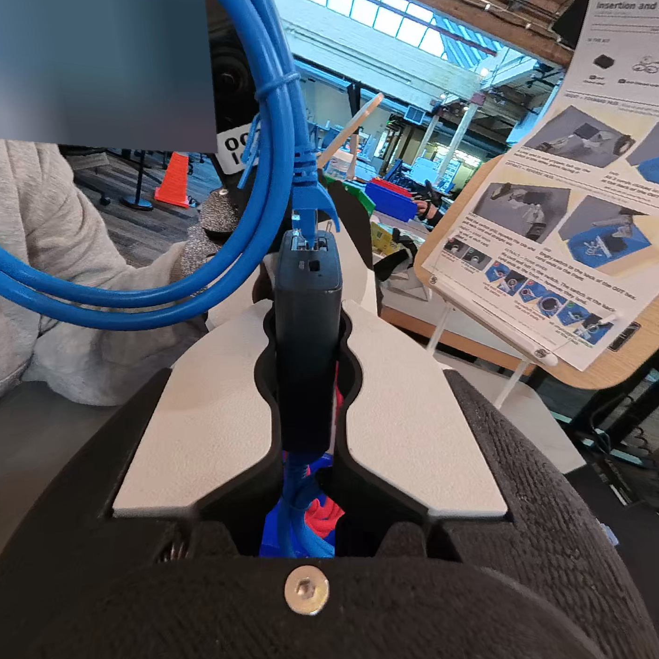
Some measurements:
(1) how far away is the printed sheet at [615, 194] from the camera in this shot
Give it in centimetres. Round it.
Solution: Around 50 cm.
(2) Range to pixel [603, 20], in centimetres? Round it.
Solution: Around 51 cm.
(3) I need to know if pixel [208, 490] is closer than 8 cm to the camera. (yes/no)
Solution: Yes.
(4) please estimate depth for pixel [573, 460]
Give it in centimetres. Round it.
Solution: Around 63 cm.
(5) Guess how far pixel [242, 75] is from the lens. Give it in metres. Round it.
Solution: Around 0.17 m.
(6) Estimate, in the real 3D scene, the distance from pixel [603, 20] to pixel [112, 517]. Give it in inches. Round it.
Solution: Around 29 in.
